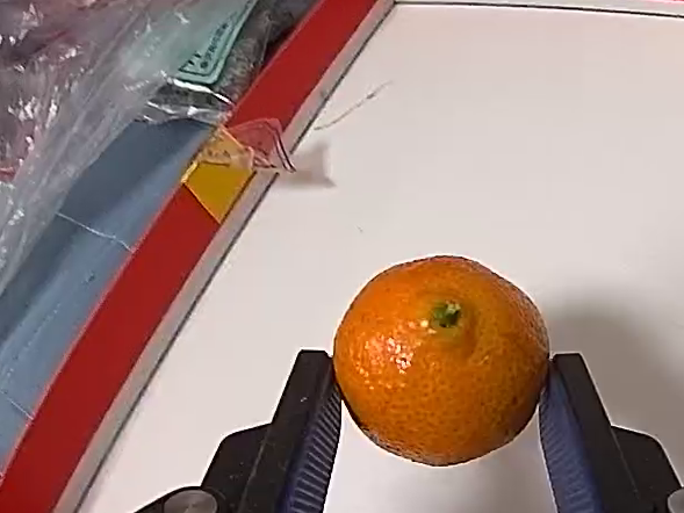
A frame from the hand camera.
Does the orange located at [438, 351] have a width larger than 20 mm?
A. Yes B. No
A.
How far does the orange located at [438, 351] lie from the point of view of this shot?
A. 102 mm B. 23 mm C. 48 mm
A.
